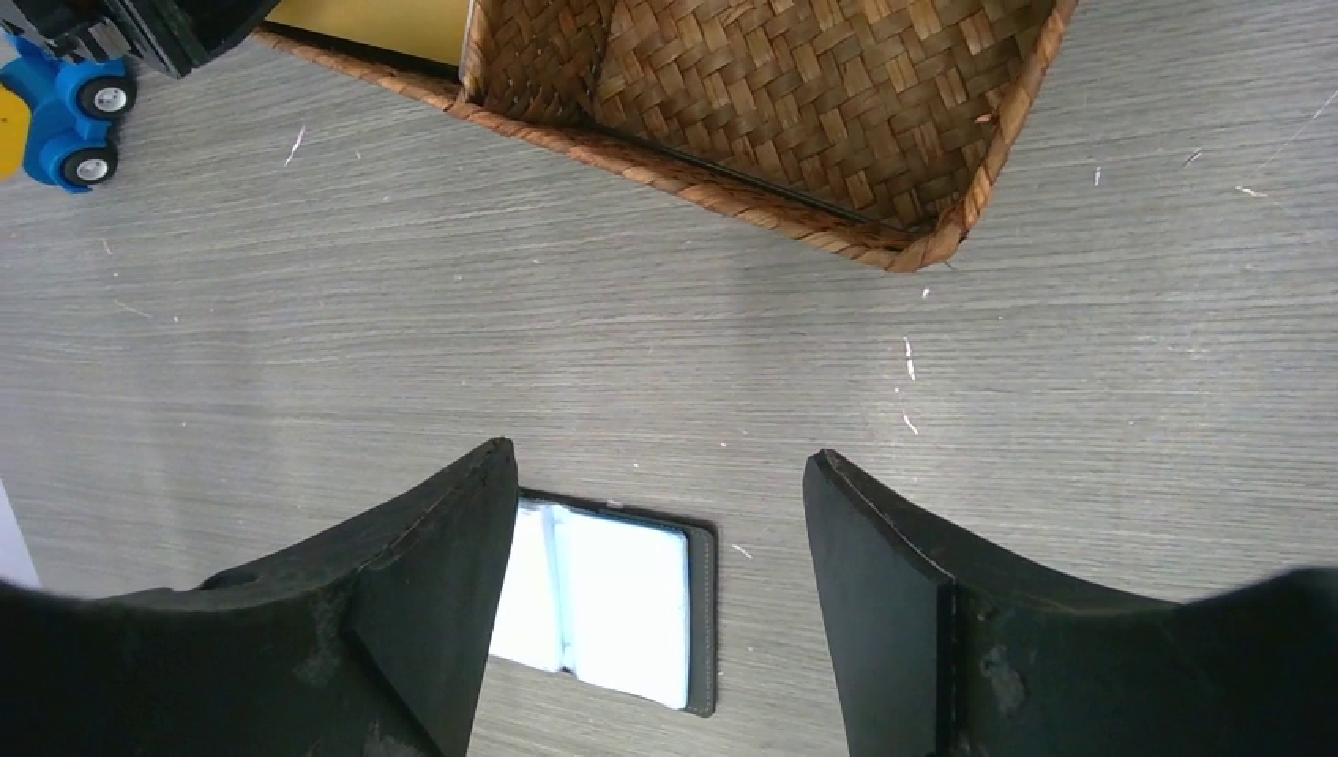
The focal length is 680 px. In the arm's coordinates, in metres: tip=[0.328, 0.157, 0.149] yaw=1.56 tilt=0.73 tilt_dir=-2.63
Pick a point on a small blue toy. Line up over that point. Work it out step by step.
Small blue toy: pixel (62, 98)
Spot straight below the gripper: (805, 343)
Error right in the picture ≈ -0.393 m
Error up in the picture ≈ 0.104 m
Picture right, in the arm's axes = (cos(yaw), sin(yaw)) = (cos(1.56), sin(1.56)) = (0.011, 1.000)
Picture up, in the arm's axes = (-sin(yaw), cos(yaw)) = (-1.000, 0.011)
Move = error right × picture right + error up × picture up = -0.393 × (0.011, 1.000) + 0.104 × (-1.000, 0.011) = (-0.108, -0.392) m
Goal = tip + move = (0.328, 0.157) + (-0.108, -0.392) = (0.220, -0.235) m
Length of the move = √((-0.108)² + (-0.392)²) = 0.407 m
Already lined up (within 0.02 m)? 0.407 ≥ 0.02, so no
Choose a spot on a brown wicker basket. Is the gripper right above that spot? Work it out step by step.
Brown wicker basket: pixel (819, 117)
Spot straight below the gripper: (805, 343)
Error right in the picture ≈ 0.002 m
Error up in the picture ≈ 0.083 m
Picture right, in the arm's axes = (cos(yaw), sin(yaw)) = (cos(1.56), sin(1.56)) = (0.011, 1.000)
Picture up, in the arm's axes = (-sin(yaw), cos(yaw)) = (-1.000, 0.011)
Move = error right × picture right + error up × picture up = 0.002 × (0.011, 1.000) + 0.083 × (-1.000, 0.011) = (-0.083, 0.003) m
Goal = tip + move = (0.328, 0.157) + (-0.083, 0.003) = (0.245, 0.160) m
Length of the move = √((-0.083)² + 0.003²) = 0.083 m
Lined up (within 0.02 m)? 0.083 ≥ 0.02, so no
